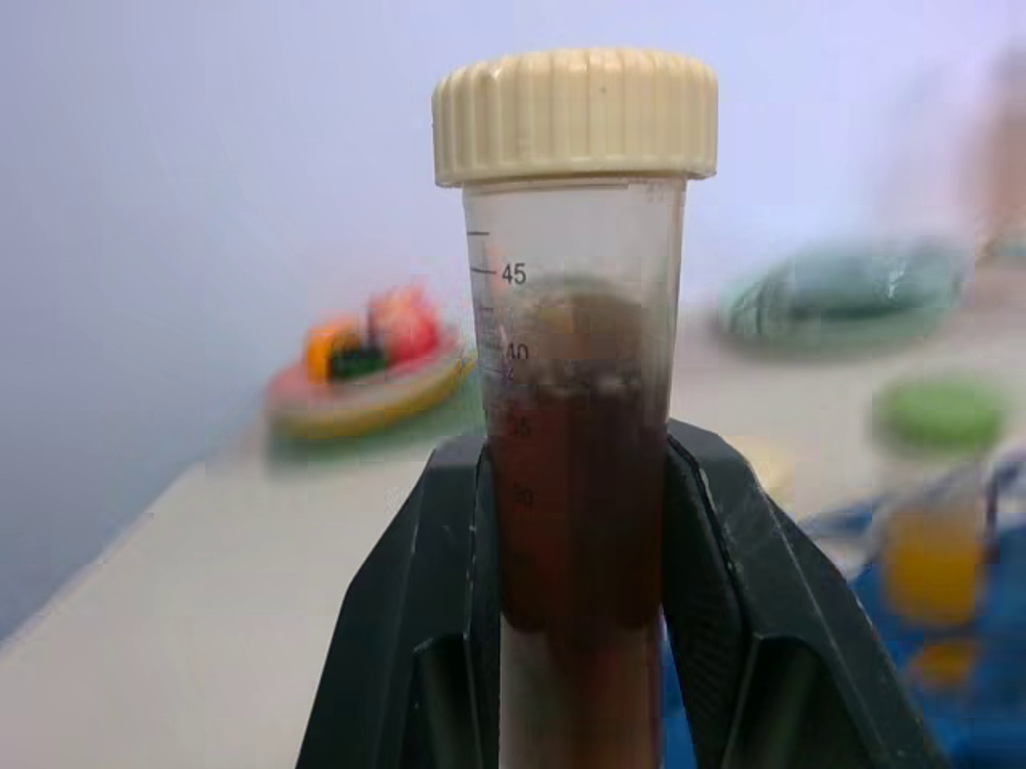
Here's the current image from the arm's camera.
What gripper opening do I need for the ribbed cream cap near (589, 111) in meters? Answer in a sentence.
The width across the ribbed cream cap near (589, 111) works out to 0.012 meters.
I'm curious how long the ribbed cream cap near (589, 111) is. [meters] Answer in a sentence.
The longest visible dimension of the ribbed cream cap near (589, 111) is 0.031 meters.
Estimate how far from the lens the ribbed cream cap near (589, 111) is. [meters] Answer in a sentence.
The scene depth at the ribbed cream cap near (589, 111) is 0.063 meters.
